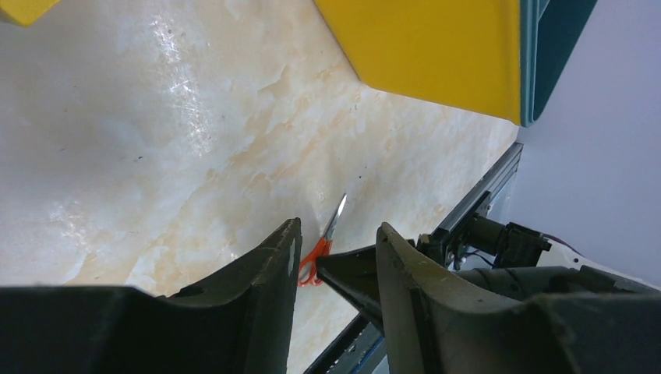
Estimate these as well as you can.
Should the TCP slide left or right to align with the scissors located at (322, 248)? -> Confirmed: left.
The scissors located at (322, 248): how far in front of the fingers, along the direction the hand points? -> The scissors located at (322, 248): 7.6 centimetres.
